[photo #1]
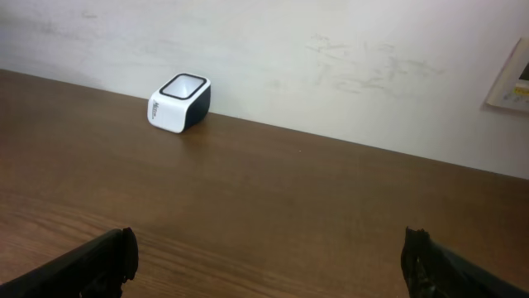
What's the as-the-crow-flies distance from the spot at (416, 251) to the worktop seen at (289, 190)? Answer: 34.0 centimeters
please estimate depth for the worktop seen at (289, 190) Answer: 42.4 centimeters
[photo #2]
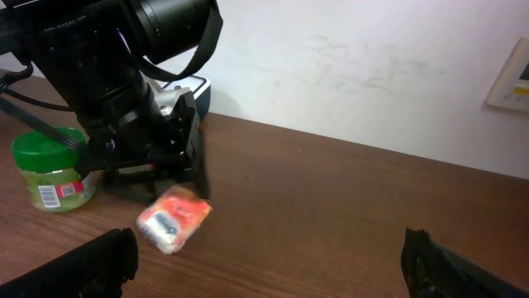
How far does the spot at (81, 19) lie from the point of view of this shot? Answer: 15.7 centimeters
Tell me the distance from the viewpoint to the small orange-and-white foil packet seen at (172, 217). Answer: 30.3 centimeters
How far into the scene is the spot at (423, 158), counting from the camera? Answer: 60.2 centimeters
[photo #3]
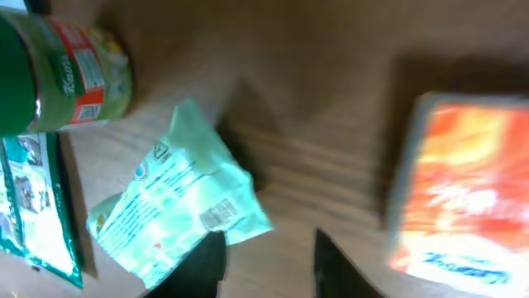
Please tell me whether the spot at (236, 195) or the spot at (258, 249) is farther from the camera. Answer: the spot at (258, 249)
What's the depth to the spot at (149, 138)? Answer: 19.4 centimeters
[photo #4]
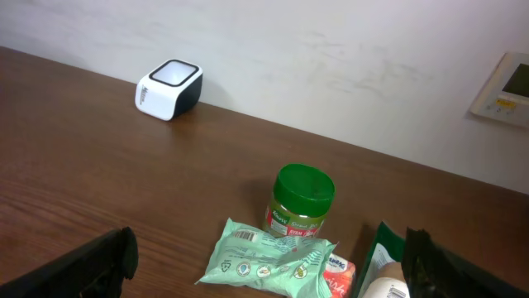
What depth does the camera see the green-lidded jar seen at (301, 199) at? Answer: 27.0 centimeters
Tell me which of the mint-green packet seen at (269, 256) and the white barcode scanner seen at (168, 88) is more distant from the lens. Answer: the white barcode scanner
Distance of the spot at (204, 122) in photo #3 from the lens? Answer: 14.8 centimeters
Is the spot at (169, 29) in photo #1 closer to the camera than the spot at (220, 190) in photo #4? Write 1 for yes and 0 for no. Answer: 0
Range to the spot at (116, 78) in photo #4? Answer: 65.9 centimeters
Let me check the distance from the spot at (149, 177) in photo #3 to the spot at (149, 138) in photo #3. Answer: 5.7 centimeters
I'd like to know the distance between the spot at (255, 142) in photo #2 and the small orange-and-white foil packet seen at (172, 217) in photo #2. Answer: 27.9 centimeters
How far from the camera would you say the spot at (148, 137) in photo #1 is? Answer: 51.3 centimeters
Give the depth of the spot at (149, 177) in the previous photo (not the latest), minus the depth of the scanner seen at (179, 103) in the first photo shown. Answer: -37.6 centimeters
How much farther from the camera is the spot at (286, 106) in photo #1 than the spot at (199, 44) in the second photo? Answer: 40.7 centimeters
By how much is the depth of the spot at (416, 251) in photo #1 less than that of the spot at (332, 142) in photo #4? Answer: 52.2 centimeters
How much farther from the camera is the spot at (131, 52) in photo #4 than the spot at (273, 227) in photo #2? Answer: 27.2 centimeters
